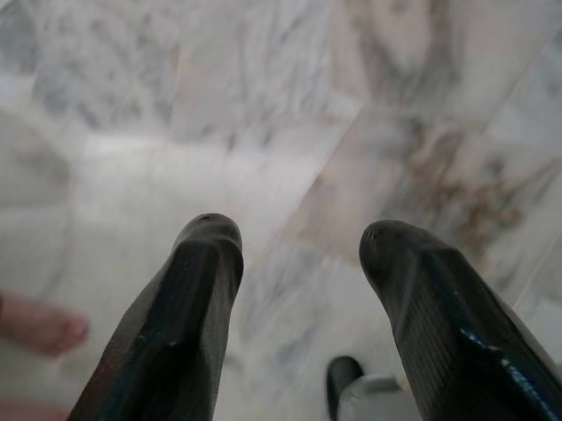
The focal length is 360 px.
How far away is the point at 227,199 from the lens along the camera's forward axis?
69.0 centimetres

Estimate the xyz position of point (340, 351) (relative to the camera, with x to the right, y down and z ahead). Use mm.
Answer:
(103, 245, 629)

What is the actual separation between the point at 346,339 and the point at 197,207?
36.2 cm

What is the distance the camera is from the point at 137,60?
30.32 inches

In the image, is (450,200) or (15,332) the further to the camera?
(15,332)

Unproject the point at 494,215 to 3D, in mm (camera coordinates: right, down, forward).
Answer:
(384, 10, 650)

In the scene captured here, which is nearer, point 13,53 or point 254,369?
point 254,369

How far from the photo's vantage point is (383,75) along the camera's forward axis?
2.363 feet

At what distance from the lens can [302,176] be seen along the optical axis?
2.253ft

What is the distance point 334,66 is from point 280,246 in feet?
1.25

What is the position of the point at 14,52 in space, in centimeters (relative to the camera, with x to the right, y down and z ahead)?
(-59.5, -35.4, 81.6)

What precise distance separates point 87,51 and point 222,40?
0.30 m

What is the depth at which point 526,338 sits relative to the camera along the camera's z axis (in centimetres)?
6.3

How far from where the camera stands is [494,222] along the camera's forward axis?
2.124ft

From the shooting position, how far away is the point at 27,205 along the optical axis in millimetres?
761

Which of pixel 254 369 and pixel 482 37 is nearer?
pixel 254 369

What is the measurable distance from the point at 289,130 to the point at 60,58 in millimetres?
538

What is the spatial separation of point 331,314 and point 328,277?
6.3 centimetres

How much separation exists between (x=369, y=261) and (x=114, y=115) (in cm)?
77.6

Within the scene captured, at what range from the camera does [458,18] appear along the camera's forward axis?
78.4 centimetres

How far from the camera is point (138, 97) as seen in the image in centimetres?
75.1
